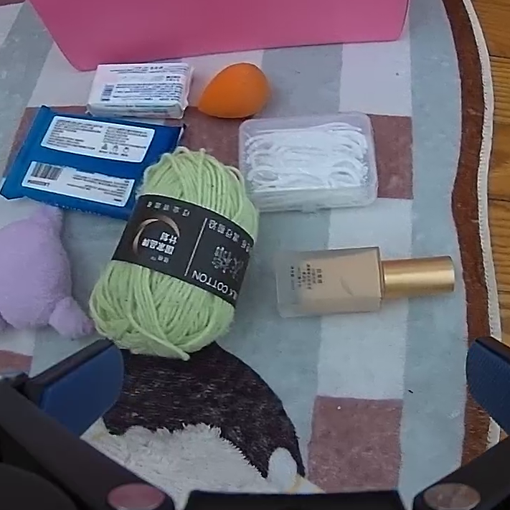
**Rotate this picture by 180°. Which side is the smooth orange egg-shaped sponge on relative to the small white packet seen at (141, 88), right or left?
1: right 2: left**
2

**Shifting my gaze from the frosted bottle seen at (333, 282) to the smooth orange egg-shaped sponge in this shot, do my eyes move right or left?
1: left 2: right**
1

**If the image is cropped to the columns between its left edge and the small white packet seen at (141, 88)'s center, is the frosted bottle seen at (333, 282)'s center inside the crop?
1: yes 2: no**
2

